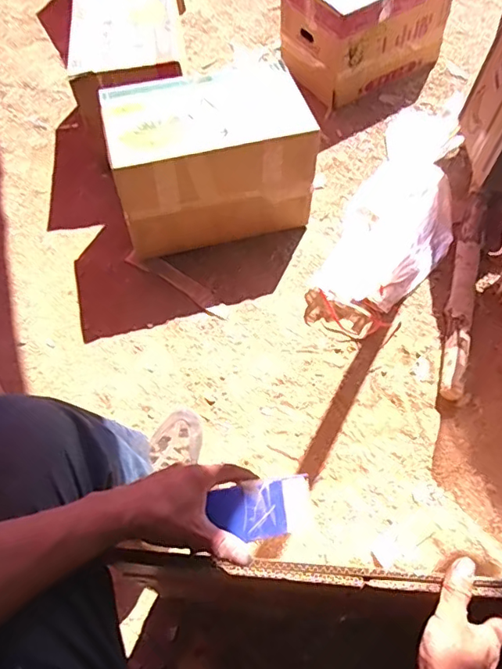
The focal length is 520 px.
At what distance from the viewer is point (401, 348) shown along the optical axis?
3.508 feet

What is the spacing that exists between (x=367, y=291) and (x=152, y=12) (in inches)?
34.00

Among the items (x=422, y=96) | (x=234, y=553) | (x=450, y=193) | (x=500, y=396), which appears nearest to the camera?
(x=234, y=553)

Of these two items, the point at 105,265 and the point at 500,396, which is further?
the point at 105,265

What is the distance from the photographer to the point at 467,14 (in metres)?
1.734

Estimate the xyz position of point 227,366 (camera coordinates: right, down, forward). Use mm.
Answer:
(-49, 66, 1072)

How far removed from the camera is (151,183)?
1.050 meters

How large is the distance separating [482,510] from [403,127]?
3.336ft

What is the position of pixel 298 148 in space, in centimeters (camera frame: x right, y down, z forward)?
(9.7, -38.2, 107.8)

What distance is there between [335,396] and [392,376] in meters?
0.124

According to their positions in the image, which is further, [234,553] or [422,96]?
[422,96]

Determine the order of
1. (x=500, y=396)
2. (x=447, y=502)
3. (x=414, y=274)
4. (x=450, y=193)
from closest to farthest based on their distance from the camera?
(x=447, y=502) < (x=500, y=396) < (x=414, y=274) < (x=450, y=193)

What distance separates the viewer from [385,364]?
3.450 feet

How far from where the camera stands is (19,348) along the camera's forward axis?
109.5 centimetres

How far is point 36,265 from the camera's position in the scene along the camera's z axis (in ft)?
4.005

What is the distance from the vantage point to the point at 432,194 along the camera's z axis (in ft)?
4.123

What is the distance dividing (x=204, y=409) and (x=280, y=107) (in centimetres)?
63.5

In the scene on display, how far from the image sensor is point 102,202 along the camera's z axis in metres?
1.315

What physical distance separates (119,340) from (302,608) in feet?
2.026

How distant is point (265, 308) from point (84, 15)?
33.78 inches

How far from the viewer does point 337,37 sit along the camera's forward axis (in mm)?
1346

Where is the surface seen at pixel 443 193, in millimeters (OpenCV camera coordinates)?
(463, -339, 1260)

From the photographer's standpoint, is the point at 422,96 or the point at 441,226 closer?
the point at 441,226
